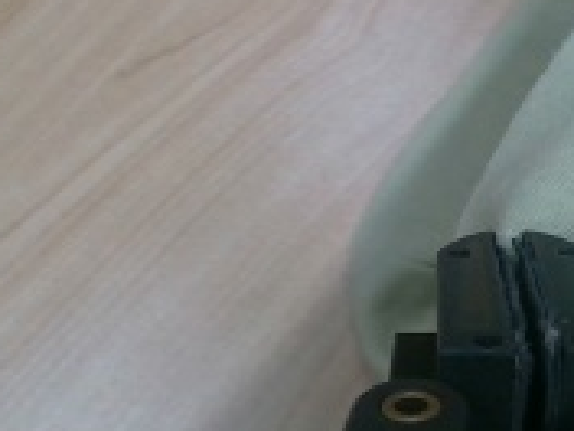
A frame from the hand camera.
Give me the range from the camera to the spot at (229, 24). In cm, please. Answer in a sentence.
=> It's 22.4 centimetres away.
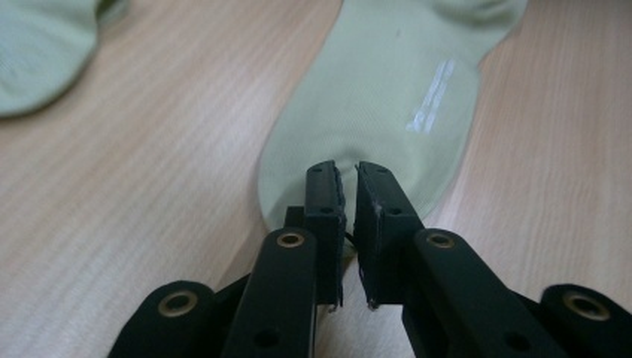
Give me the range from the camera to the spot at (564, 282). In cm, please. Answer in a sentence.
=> It's 11.9 centimetres away.
